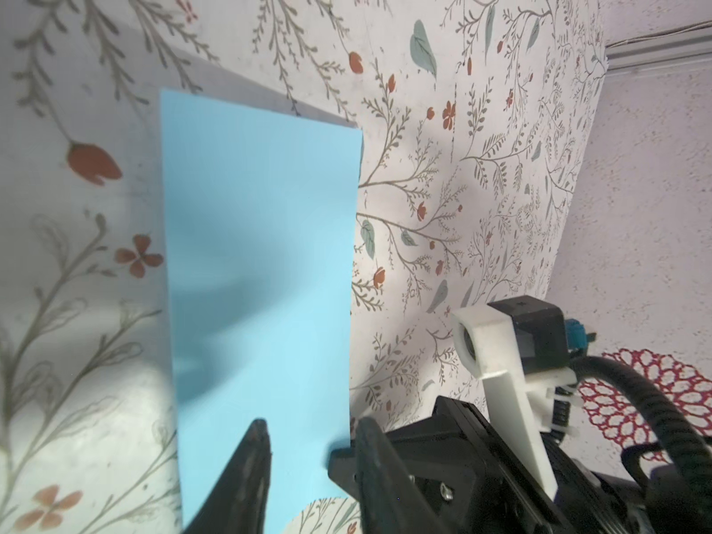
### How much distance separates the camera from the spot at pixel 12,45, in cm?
Its depth is about 5.6 cm.

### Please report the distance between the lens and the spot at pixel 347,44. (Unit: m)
It's about 0.128 m away.

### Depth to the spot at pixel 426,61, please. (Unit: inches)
The spot at pixel 426,61 sits about 6.8 in away.

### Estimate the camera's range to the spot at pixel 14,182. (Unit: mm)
Around 60 mm.

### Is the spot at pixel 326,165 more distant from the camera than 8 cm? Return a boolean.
true

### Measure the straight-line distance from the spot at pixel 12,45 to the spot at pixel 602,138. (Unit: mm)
Best guess: 773 mm.

